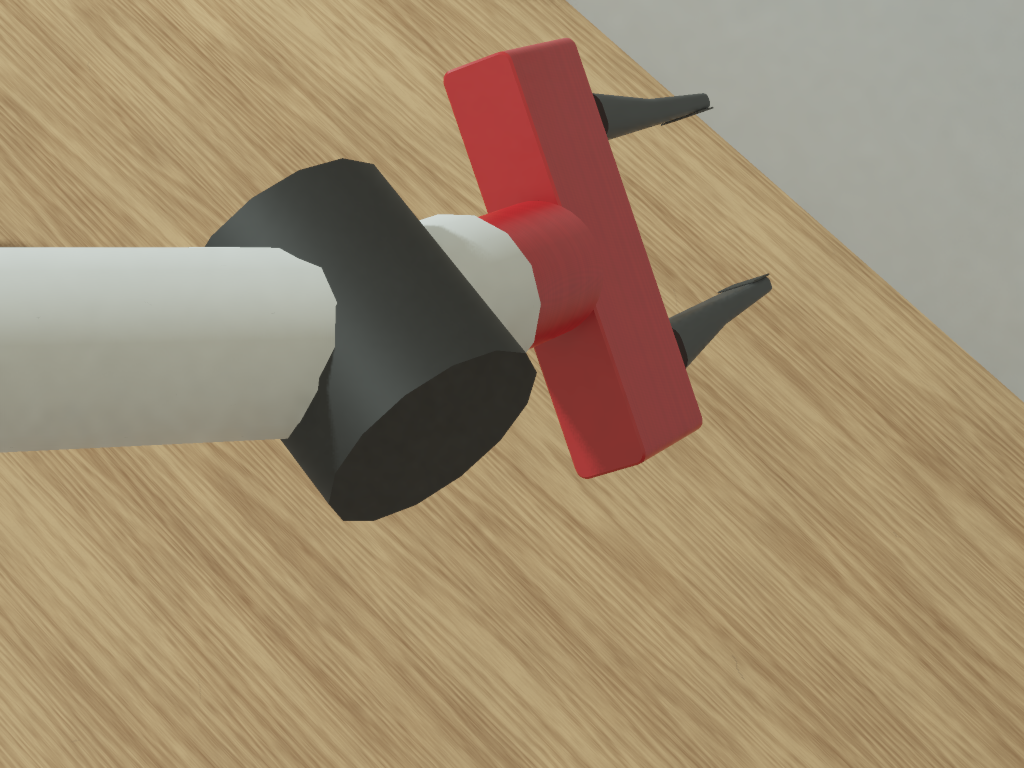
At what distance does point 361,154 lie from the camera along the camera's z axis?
4.714 ft

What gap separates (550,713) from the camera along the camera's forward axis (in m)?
1.29

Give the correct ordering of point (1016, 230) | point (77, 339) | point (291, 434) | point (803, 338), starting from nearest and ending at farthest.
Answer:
1. point (77, 339)
2. point (291, 434)
3. point (1016, 230)
4. point (803, 338)

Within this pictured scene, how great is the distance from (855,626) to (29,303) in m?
0.65

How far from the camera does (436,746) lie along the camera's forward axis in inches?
50.66

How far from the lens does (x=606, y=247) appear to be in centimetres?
97.1

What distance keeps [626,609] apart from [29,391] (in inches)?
24.04

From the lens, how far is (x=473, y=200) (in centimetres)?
142.4

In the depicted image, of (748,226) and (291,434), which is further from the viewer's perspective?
(748,226)

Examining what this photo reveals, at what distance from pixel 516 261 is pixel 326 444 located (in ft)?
0.36

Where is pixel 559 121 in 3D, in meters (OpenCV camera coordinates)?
(0.016, -0.090, 0.966)

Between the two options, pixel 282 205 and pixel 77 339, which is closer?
pixel 77 339

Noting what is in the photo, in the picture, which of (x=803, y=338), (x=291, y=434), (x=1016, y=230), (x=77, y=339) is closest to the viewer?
(x=77, y=339)

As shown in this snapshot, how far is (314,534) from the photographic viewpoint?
1337 mm

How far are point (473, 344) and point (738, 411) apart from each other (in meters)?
0.58

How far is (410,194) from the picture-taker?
1425 mm

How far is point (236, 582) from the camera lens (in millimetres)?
1326

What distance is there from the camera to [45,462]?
1356 millimetres

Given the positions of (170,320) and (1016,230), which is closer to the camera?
(170,320)

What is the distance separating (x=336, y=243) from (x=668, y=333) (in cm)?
21.8

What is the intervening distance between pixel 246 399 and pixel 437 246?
0.266 ft

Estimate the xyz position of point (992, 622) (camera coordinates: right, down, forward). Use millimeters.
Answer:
(224, 111, 1314)

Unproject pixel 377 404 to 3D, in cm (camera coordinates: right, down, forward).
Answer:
(-3.8, 0.6, 78.7)
